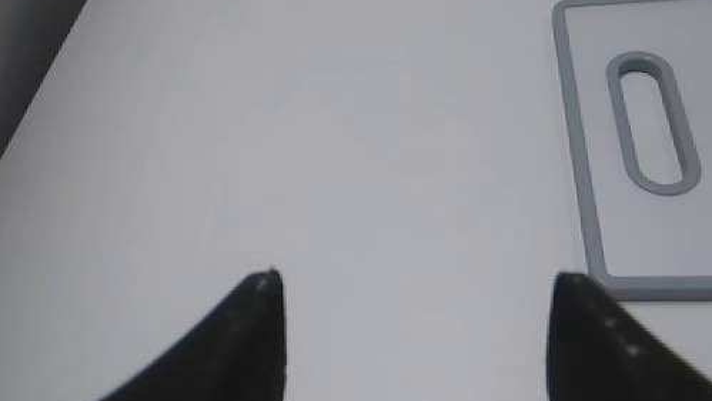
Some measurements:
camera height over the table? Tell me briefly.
The camera is 33 cm above the table.
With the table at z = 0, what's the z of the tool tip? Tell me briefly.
The tool tip's height over the table is 22 cm.
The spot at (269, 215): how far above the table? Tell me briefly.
The spot at (269, 215) is 0 cm above the table.
